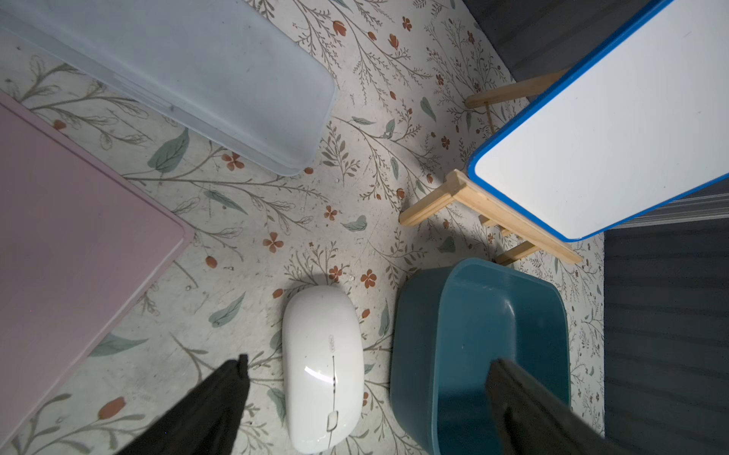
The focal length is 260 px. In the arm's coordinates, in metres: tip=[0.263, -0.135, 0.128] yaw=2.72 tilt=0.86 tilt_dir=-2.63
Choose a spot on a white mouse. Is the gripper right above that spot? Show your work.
White mouse: pixel (322, 338)
Where the gripper would land: (279, 328)
Offset right in the image: about 0.025 m
Offset up in the image: about -0.006 m
Image right, in the arm's axes = (cos(yaw), sin(yaw)) = (cos(2.72), sin(2.72)) = (-0.912, 0.409)
Image up, in the arm's axes = (-sin(yaw), cos(yaw)) = (-0.409, -0.912)
Move = offset right * image right + offset up * image up = 0.025 * (-0.912, 0.409) + (-0.006) * (-0.409, -0.912) = (-0.020, 0.016) m
Goal = tip + move = (0.263, -0.135) + (-0.020, 0.016) = (0.243, -0.119) m
Distance to move = sqrt((-0.020)^2 + 0.016^2) = 0.026 m
Lined up (within 0.02 m)? 0.026 >= 0.02, so no
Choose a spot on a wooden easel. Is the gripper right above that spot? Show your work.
Wooden easel: pixel (459, 190)
Where the gripper would land: (279, 328)
Offset right in the image: about 0.108 m
Offset up in the image: about 0.093 m
Image right, in the arm's axes = (cos(yaw), sin(yaw)) = (cos(2.72), sin(2.72)) = (-0.912, 0.409)
Image up, in the arm's axes = (-sin(yaw), cos(yaw)) = (-0.409, -0.912)
Move = offset right * image right + offset up * image up = 0.108 * (-0.912, 0.409) + 0.093 * (-0.409, -0.912) = (-0.137, -0.041) m
Goal = tip + move = (0.263, -0.135) + (-0.137, -0.041) = (0.126, -0.176) m
Distance to move = sqrt((-0.137)^2 + (-0.041)^2) = 0.143 m
Lined up (within 0.02 m)? 0.143 >= 0.02, so no
